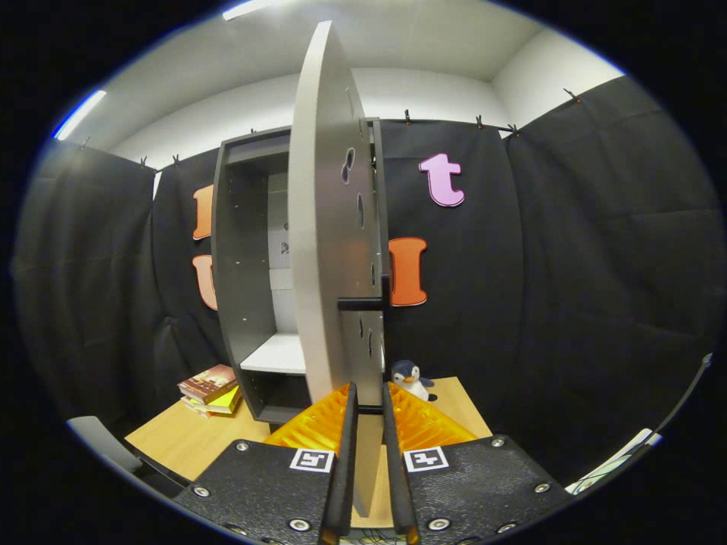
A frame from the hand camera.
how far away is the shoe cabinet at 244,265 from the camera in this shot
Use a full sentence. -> The camera sees the shoe cabinet at 244,265 at a depth of 575 millimeters.
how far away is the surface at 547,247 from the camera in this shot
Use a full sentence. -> The camera sees the surface at 547,247 at a depth of 807 millimeters.
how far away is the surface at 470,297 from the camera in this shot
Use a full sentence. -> The camera sees the surface at 470,297 at a depth of 924 millimeters.
